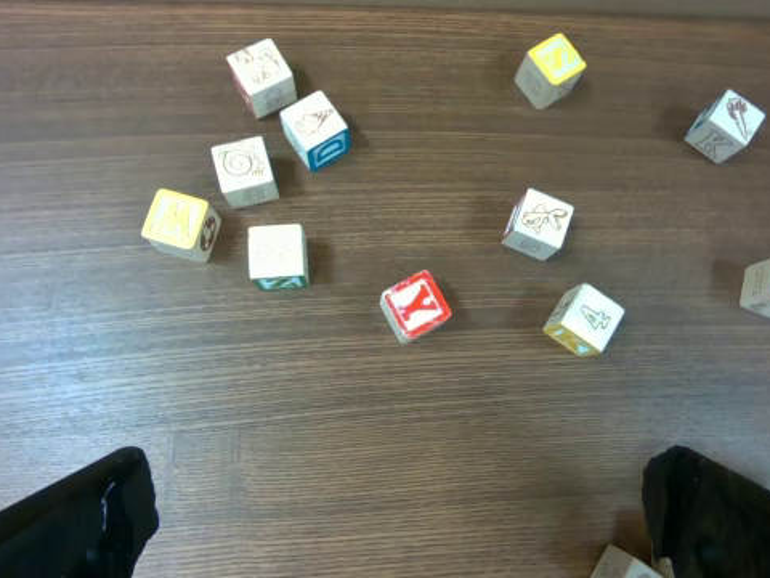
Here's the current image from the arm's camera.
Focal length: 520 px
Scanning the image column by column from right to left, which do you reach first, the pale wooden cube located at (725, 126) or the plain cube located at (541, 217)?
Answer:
the pale wooden cube
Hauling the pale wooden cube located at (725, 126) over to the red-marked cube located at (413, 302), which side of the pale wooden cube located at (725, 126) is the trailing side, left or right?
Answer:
right
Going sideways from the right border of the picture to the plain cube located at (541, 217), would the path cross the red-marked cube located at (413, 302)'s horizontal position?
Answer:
no
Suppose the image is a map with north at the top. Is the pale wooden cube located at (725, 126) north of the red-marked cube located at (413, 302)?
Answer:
yes
